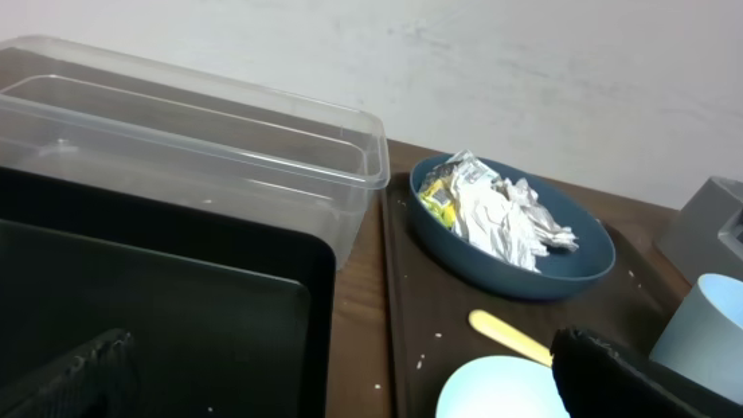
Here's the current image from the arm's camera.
With the camera turning leftward, would whatever is at the centre of the current view leave the shot later or earlier than the black tray at (54, 261)? Return JSON.
=> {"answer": "earlier"}
After spinning the image half a turn, is the plate at (499, 401) on the left-hand side? Return JSON.
=> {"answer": "yes"}
Suppose the planner flips the frame vertically. Which side, left or right, holds the plate at (499, 401)? Return JSON.
=> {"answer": "right"}
